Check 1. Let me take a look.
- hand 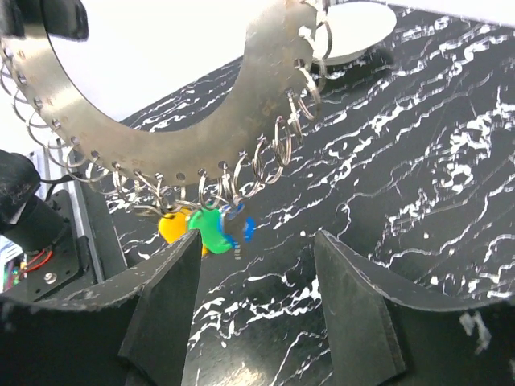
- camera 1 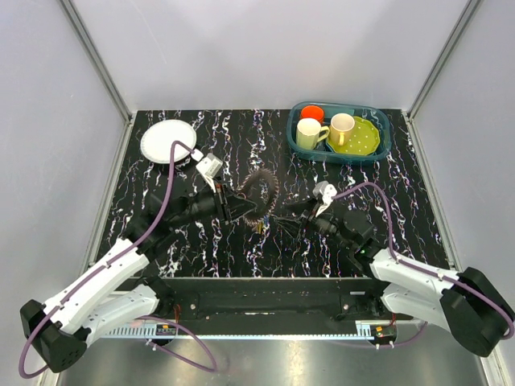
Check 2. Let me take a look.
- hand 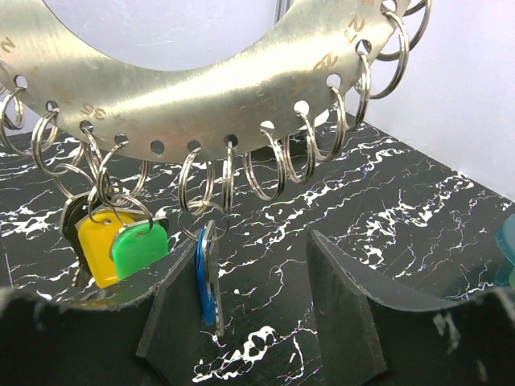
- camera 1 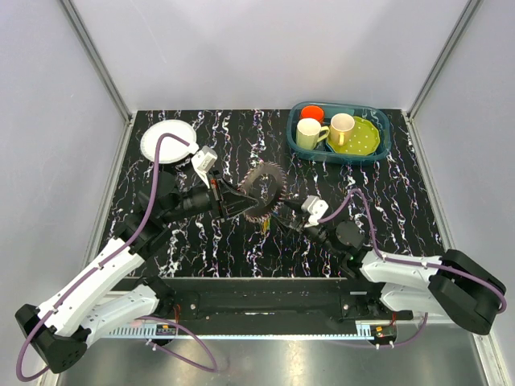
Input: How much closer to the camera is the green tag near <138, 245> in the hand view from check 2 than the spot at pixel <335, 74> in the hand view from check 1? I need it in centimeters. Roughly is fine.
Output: 43 cm
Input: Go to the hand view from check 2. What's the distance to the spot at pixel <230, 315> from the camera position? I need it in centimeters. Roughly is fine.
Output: 33 cm
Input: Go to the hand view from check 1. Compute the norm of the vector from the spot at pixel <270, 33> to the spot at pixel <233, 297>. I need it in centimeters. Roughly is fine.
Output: 27 cm
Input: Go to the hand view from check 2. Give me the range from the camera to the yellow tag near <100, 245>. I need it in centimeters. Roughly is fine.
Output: 12 cm
